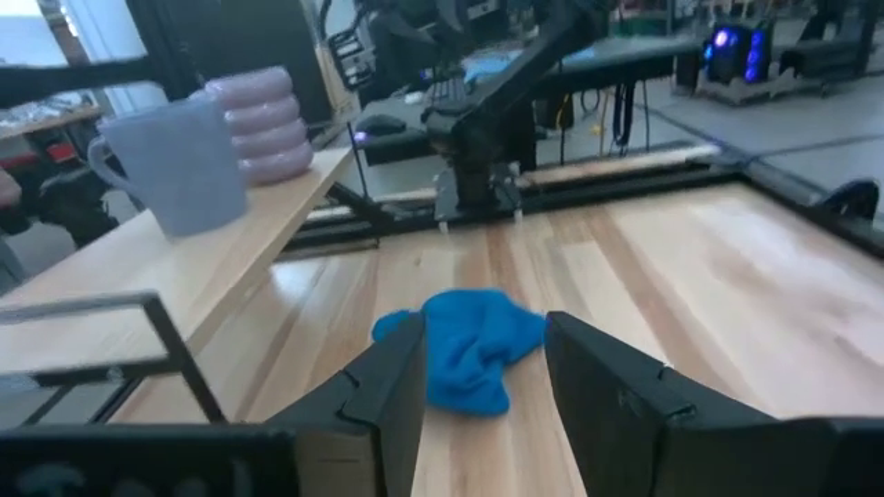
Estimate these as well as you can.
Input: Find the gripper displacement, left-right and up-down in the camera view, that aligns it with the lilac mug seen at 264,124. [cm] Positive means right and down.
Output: (-19.0, -1.7)
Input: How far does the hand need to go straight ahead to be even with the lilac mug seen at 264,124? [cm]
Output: 36.4
